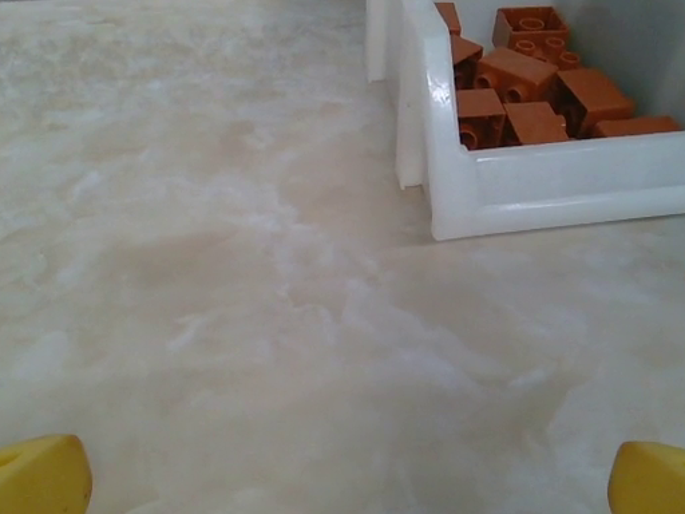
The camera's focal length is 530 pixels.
### What depth does the camera see pixel (410, 511) at? I need it in centimetres. Digits only.
14.5

### What distance is pixel (527, 8) from the camera at? I need it in centimetres. Digits only.
29.7

### Kindly provide the distance between pixel (567, 419) and pixel (410, 511). I need it in centimetres. Digits only.
5.8

### How far off is pixel (379, 490) from whoever took this picture? I need it in centimetres. Digits only.
14.9

### Report the depth value at pixel (551, 24). I need it in centimetres. Digits only.
29.5

### Estimate how far pixel (527, 8) lies from pixel (24, 479) in the physical scene. I need it in centimetres. Digits only.
31.8

### Pixel (567, 419) — depth? I need it in centimetres. Digits only.
16.2

### What's the distance from my viewpoint to pixel (24, 479)? I need it in centimetres. Digits only.
7.6

